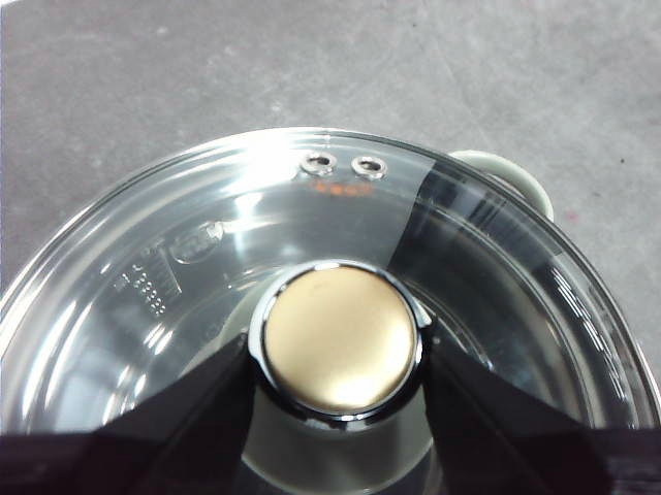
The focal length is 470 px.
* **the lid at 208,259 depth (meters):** 0.225
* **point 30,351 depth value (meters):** 0.173
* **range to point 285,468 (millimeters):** 115
